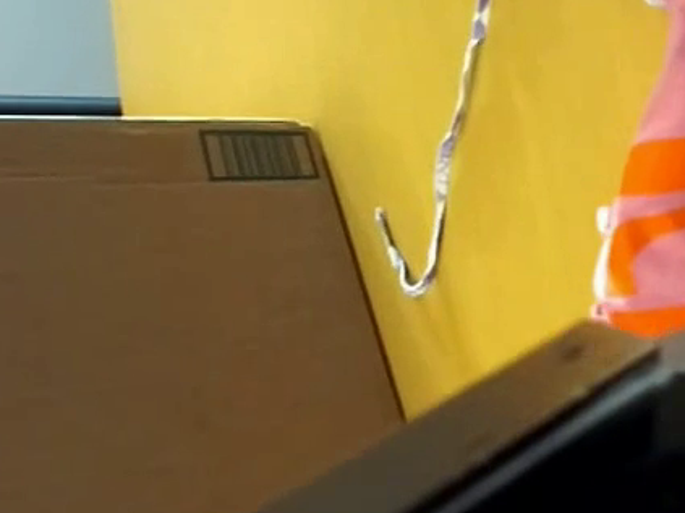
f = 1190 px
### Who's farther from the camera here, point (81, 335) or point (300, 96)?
point (300, 96)

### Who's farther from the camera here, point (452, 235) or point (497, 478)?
point (452, 235)

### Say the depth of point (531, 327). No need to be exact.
roughly 24 inches

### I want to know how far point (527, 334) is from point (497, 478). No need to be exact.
roughly 20 inches

